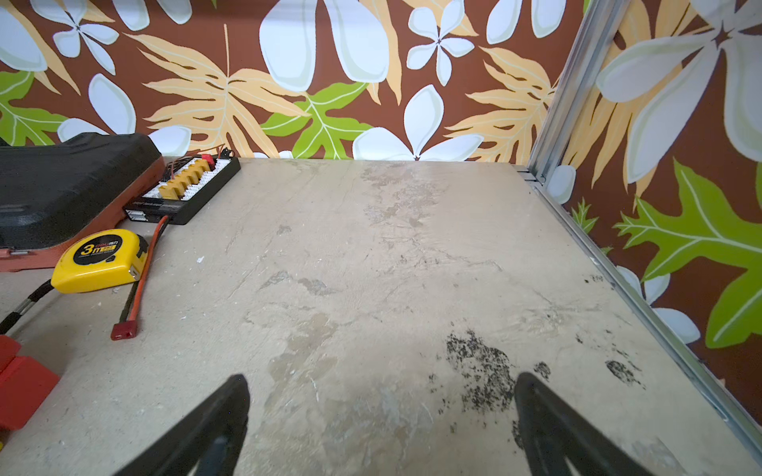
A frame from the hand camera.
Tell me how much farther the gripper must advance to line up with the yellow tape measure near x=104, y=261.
That'd be 137 millimetres.
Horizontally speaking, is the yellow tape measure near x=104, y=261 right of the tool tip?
no
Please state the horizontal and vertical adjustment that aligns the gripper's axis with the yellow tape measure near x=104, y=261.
The gripper should go 235 millimetres to the left and 34 millimetres down.
